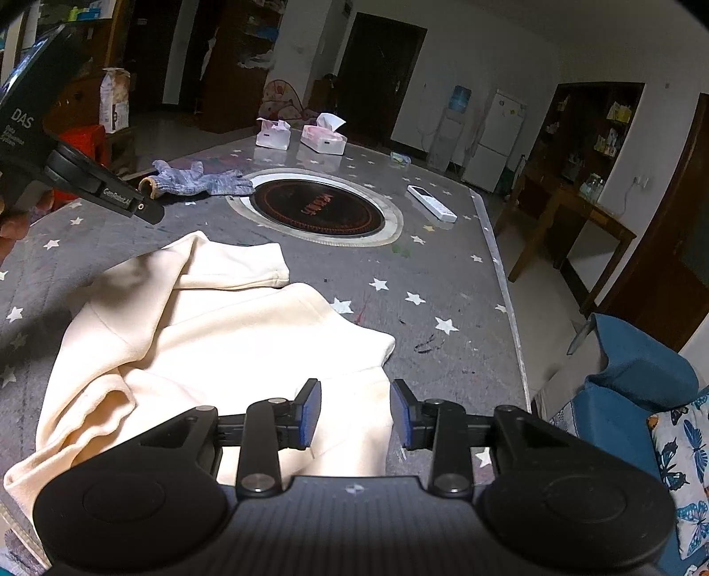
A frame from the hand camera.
The round black inset cooktop seen at (317, 207) is how far from the camera in cm? Digits only.

54.5

Along the viewing direction, how far away is the point at (323, 288) in cm? Digits only.

36.3

How far does the point at (405, 48) lie from the point of view of this shot in cm? Digits only.

354.8

i need the depth for the point at (381, 442)
In cm, please. Digits only.

22.2

